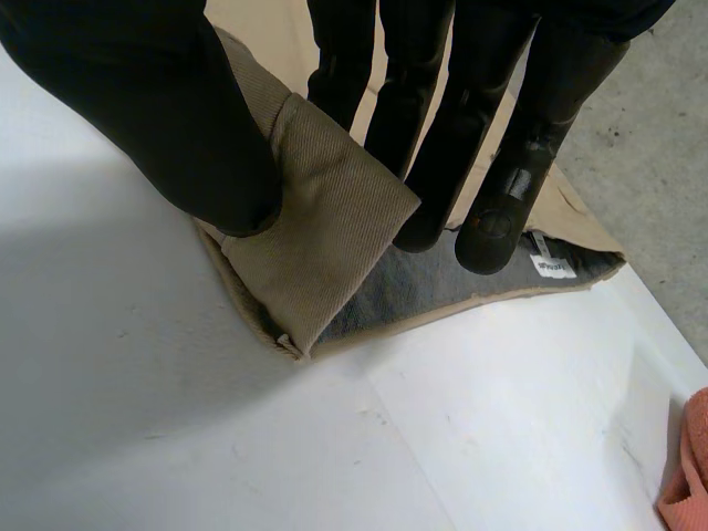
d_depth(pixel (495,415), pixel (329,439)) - 5.8 cm
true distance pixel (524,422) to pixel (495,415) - 2.3 cm
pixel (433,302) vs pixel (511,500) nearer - Pixel (511,500)
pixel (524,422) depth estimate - 19.4 cm
